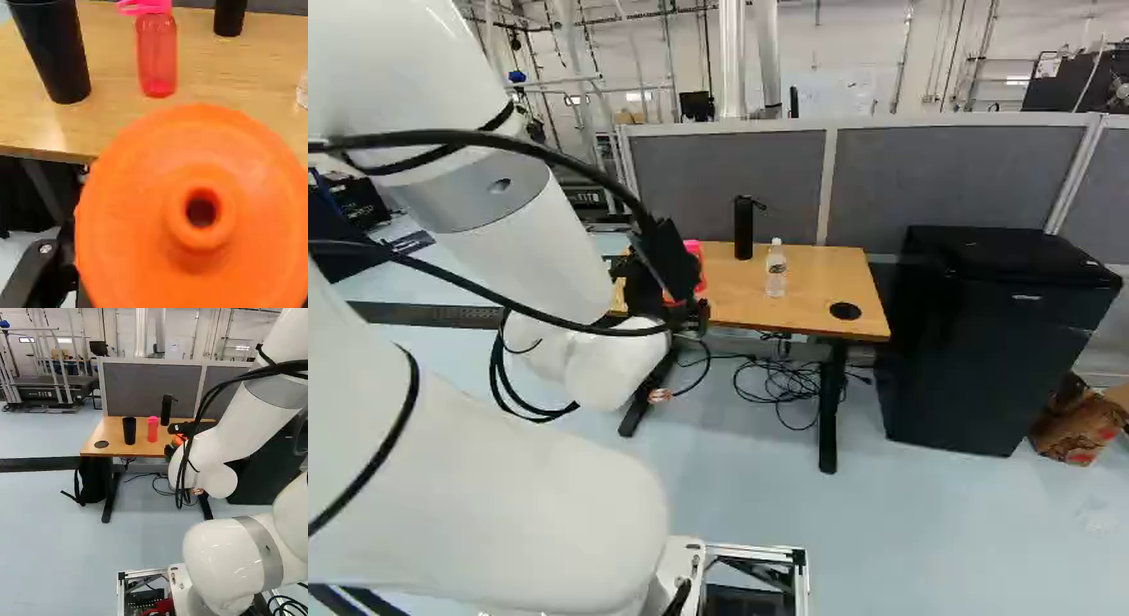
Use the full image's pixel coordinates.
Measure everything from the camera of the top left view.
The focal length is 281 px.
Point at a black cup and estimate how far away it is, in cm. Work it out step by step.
Pixel: (50, 45)
Opposite edges: (28, 52), (80, 32)
Size in the image = √((80 − 28)² + (52 − 32)²) = 56 px
True size ≈ 7.7 cm
Distance = focal length × true size / size in the image = 281 × 7.7 / 56 = 38.6 cm
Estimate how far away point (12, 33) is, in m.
0.667
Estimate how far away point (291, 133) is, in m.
0.433
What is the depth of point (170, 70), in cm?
46.8
